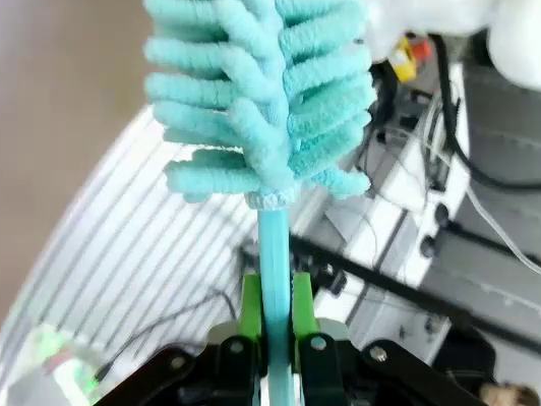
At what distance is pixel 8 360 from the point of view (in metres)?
0.356

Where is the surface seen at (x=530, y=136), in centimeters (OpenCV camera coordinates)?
(208.2, -54.1, 242.6)

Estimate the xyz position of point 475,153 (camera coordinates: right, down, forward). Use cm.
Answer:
(163.9, -40.5, 263.7)

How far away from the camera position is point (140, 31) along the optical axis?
0.249m

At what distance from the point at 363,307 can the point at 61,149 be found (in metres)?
0.732

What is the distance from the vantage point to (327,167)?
10.7 cm

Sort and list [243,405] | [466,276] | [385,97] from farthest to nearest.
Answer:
[466,276] → [385,97] → [243,405]

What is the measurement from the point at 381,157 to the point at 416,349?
0.470 metres

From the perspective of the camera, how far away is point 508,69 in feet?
1.225

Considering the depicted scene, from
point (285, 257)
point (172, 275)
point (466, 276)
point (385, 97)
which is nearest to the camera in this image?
point (285, 257)

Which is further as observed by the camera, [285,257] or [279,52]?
[285,257]

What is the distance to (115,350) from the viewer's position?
47.3cm

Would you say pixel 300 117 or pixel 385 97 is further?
pixel 385 97

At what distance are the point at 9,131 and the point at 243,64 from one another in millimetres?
209

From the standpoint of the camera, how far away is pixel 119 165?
1.365 feet

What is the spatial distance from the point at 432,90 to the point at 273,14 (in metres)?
0.825

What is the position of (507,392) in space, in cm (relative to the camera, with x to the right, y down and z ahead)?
(94.1, 75.2, 111.7)

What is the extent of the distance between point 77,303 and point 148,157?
0.697ft

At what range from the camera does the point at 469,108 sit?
2.838 m

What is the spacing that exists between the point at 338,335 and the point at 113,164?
373mm

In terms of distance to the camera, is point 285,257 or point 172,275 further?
point 172,275

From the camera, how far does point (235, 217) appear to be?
1.925 feet

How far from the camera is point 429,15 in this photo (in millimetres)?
457
